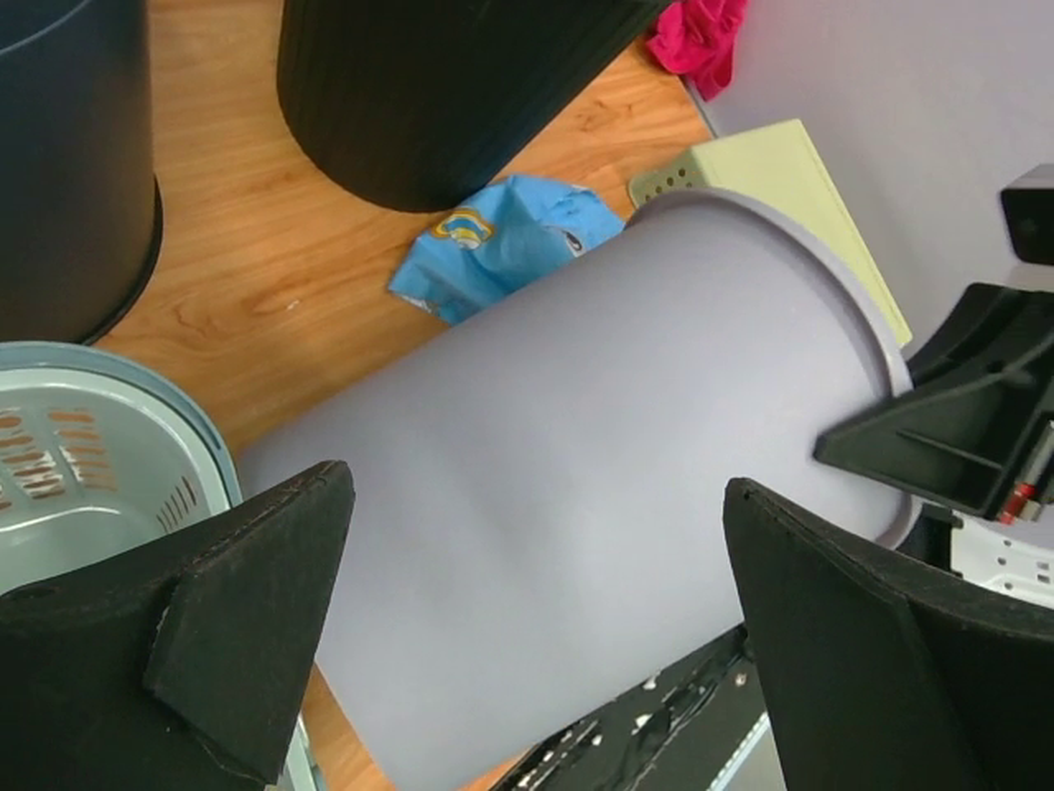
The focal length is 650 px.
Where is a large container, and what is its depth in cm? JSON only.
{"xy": [577, 478], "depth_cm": 25.0}
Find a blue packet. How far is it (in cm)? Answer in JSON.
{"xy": [503, 239], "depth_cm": 49.4}
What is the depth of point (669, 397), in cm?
26.4
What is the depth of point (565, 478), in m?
0.250
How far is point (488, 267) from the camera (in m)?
0.495
